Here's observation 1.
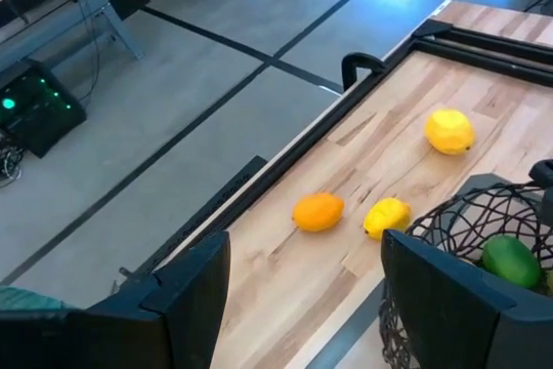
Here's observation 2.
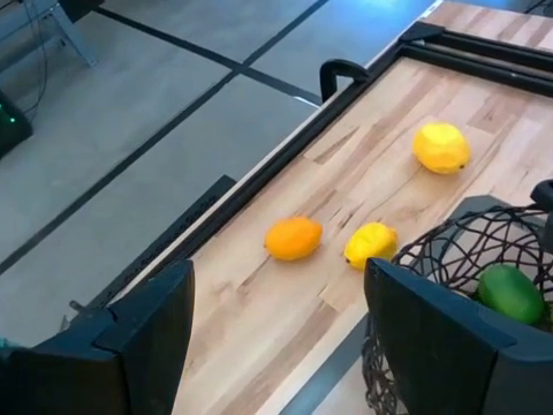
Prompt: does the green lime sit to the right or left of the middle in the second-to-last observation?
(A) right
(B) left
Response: A

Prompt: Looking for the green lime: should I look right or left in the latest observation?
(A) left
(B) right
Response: B

